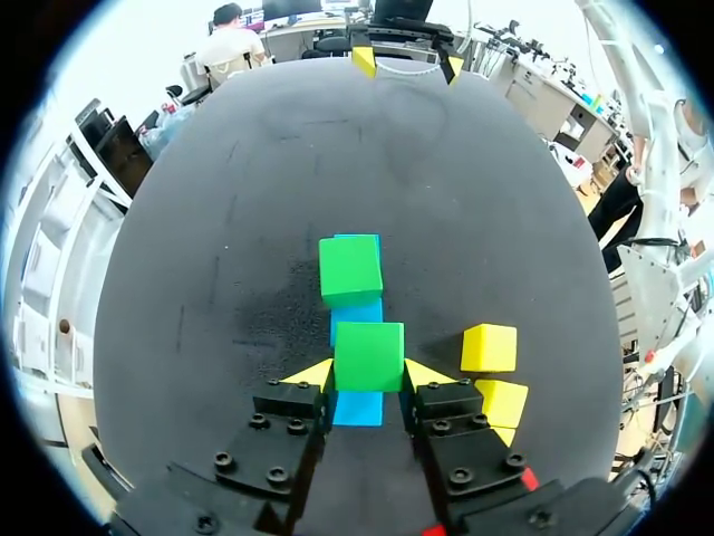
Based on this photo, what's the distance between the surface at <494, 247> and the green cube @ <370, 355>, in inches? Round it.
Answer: about 7 in
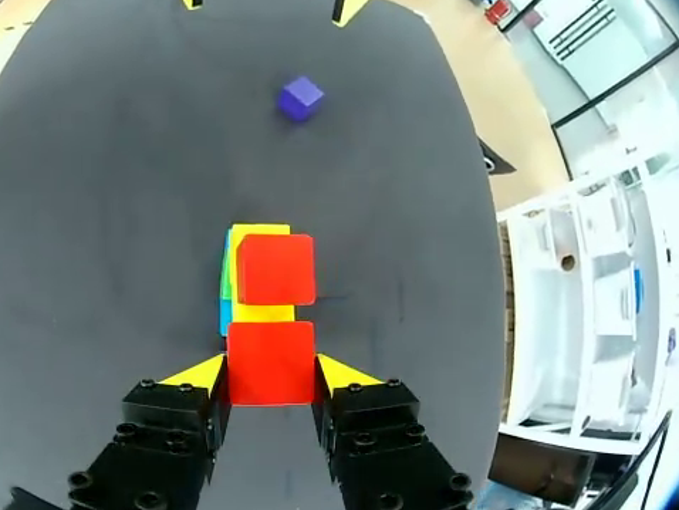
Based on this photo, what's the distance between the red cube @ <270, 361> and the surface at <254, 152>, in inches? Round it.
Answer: about 8 in
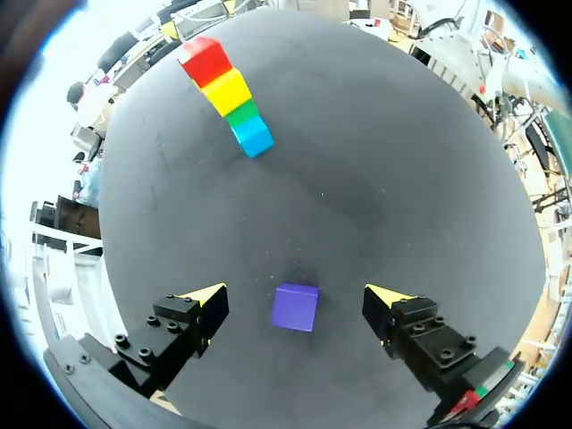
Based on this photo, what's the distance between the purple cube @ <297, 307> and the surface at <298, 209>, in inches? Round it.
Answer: about 3 in
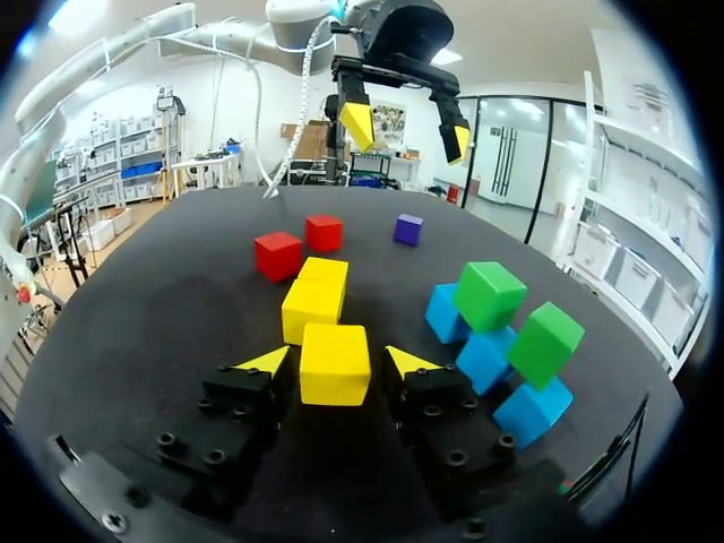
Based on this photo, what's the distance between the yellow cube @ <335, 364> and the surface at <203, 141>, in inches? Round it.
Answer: about 175 in
